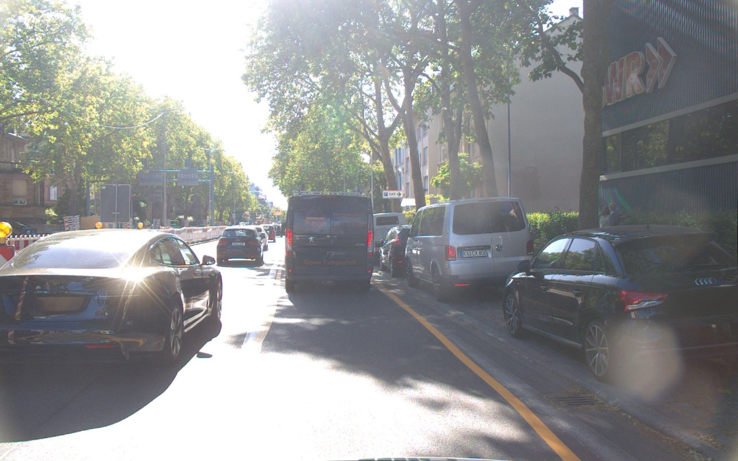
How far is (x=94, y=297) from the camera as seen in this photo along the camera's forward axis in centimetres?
566

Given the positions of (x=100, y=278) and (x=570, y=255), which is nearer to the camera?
(x=100, y=278)

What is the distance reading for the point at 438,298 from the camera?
1279 cm

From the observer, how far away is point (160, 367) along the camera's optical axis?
6381 millimetres

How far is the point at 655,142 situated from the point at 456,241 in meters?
14.0

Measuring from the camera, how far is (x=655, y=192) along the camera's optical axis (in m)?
22.4

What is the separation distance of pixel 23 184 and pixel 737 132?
2491 inches

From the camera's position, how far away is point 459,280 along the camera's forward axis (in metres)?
11.8

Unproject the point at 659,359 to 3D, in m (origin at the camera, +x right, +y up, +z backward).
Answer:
(2.58, -1.14, -5.62)

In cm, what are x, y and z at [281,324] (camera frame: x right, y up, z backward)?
(-146, -145, -971)

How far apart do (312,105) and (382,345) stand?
86.7ft

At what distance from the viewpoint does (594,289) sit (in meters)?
6.24

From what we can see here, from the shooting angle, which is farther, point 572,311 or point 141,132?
point 141,132

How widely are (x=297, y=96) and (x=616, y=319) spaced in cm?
3335

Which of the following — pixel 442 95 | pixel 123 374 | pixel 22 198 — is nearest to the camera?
pixel 123 374

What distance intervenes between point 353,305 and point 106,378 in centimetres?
644

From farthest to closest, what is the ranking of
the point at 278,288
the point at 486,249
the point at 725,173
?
the point at 725,173 → the point at 278,288 → the point at 486,249

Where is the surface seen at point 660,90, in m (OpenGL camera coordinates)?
(10.12, 4.62, -21.97)

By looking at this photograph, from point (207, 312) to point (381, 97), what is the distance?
94.6 feet

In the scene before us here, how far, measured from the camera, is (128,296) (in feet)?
19.1

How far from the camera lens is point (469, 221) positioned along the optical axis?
11952mm

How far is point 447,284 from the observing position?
11934mm

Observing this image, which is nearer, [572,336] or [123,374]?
[123,374]
